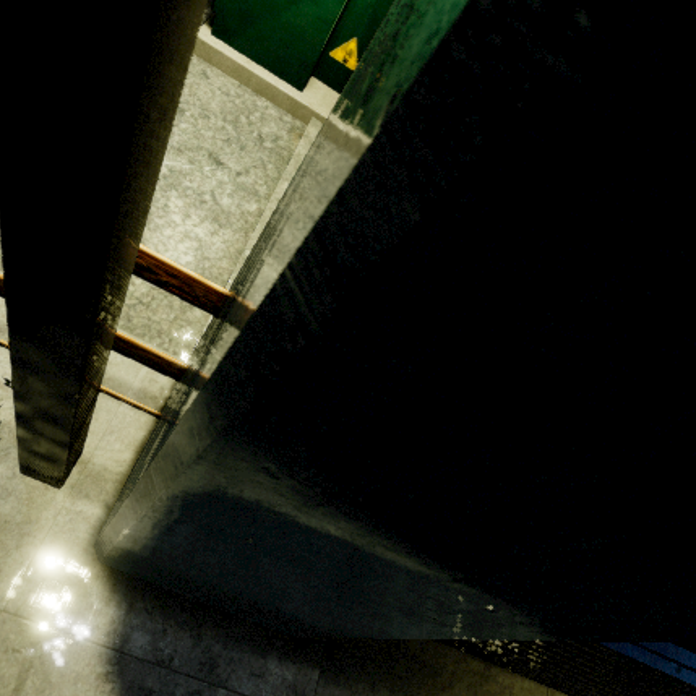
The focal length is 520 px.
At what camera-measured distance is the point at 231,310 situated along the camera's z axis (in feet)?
3.44

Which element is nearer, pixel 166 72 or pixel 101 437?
pixel 166 72

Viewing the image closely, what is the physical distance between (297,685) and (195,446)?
6.22 ft

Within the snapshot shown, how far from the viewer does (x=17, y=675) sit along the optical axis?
5.85 feet

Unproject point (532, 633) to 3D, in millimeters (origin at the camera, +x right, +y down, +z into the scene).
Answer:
(400, 625, 1182)

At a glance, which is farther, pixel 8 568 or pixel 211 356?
pixel 8 568

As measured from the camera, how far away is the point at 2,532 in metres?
1.93

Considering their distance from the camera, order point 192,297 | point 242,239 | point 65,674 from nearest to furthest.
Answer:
point 192,297
point 65,674
point 242,239

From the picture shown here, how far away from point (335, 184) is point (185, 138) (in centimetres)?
347

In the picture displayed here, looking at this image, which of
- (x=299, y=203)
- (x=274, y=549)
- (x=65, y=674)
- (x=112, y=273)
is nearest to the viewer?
(x=299, y=203)

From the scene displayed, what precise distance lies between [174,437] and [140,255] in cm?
79

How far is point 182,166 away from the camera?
11.0 ft

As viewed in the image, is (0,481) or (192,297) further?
(0,481)

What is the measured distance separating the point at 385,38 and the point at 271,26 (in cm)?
354

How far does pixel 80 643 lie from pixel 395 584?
1476mm

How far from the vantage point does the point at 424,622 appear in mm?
1374

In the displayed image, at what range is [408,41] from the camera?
1.58 ft

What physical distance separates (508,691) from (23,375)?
2.73 metres

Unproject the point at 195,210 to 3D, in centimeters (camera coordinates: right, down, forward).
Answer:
(-99, -89, 325)

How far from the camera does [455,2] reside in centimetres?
34

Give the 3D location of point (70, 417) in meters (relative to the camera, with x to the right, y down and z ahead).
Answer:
(-0.78, 0.19, 1.39)

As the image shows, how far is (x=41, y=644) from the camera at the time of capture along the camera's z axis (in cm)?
185

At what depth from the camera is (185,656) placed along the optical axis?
2.07 meters
